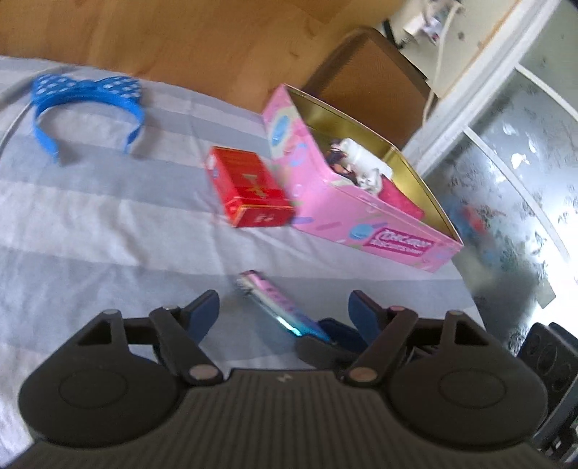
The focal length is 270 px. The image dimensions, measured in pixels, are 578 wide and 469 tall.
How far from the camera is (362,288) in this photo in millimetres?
262

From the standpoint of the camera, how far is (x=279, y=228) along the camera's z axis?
0.255 metres

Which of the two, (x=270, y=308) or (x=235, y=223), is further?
(x=235, y=223)

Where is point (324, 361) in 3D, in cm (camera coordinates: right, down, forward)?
(2.4, 7.3, 13.8)

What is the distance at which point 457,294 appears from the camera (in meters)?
0.400

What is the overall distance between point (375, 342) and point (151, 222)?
168mm

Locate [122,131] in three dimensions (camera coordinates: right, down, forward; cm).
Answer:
(-16.2, -10.2, 22.6)

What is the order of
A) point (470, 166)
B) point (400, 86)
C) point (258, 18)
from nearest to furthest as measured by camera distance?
1. point (258, 18)
2. point (400, 86)
3. point (470, 166)

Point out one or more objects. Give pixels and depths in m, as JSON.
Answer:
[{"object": "striped bedsheet", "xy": [90, 217], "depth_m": 0.152}]

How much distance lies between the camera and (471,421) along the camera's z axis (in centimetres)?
3.6

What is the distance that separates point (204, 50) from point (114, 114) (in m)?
0.211

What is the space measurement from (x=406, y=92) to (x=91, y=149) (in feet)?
1.986

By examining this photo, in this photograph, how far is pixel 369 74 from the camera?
45.2 cm

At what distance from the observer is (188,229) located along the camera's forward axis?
19.6 centimetres

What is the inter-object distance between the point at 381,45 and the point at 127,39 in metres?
0.449

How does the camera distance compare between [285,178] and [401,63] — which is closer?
[285,178]

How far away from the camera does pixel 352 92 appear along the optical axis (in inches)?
19.04

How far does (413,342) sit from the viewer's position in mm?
88
